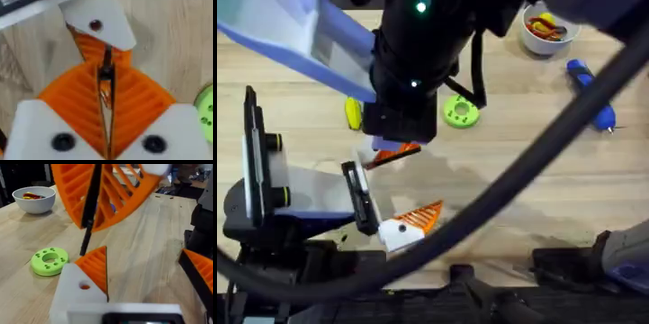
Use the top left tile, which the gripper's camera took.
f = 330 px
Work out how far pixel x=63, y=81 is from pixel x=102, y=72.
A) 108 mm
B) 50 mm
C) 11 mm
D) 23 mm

D) 23 mm

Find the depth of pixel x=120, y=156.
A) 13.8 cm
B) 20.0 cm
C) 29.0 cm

A) 13.8 cm

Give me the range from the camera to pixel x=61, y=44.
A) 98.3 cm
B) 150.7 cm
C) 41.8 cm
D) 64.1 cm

C) 41.8 cm

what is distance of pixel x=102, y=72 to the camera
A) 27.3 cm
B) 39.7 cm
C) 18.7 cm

C) 18.7 cm

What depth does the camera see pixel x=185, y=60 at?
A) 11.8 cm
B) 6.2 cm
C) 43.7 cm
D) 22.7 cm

C) 43.7 cm

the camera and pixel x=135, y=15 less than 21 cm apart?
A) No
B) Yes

A) No

